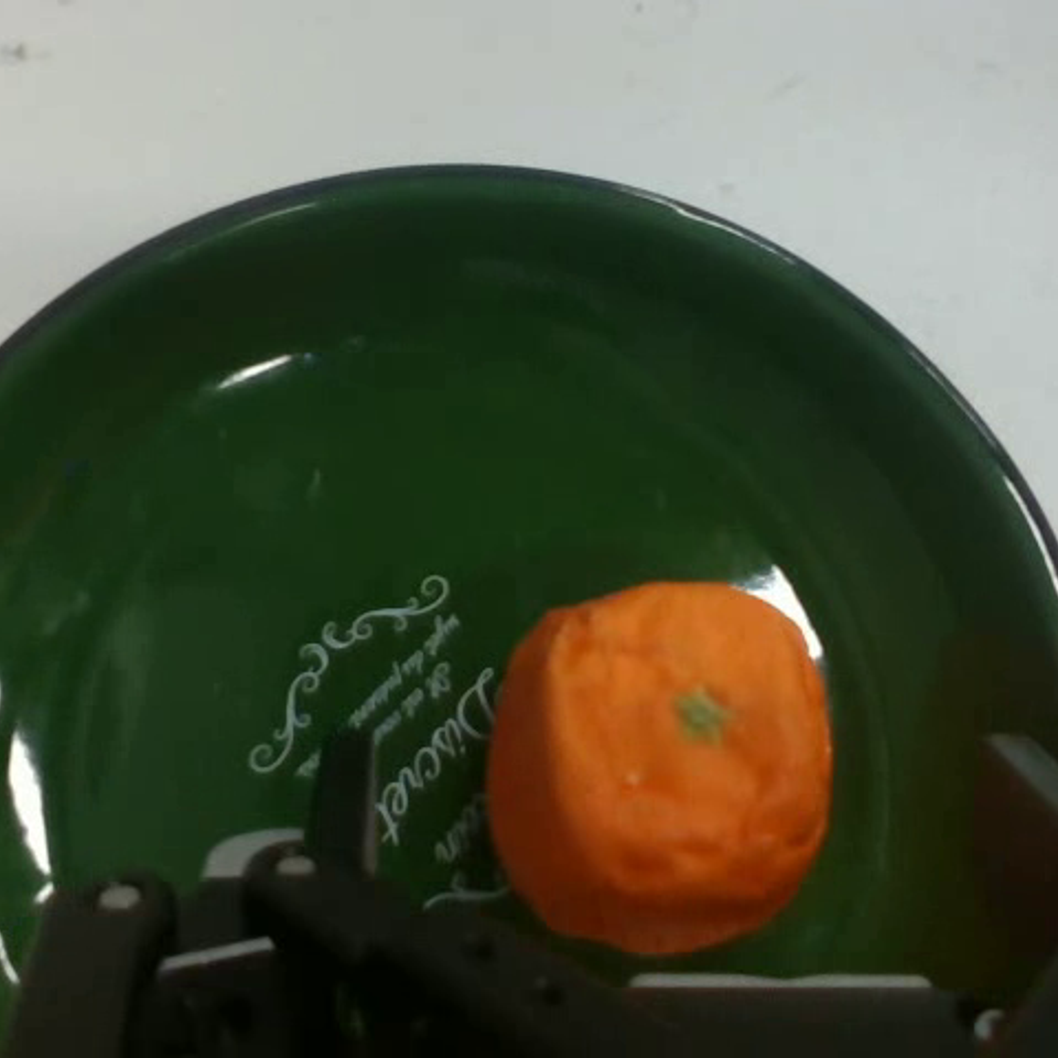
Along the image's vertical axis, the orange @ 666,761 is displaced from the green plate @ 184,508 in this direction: down.
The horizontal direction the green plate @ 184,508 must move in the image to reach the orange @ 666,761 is right.
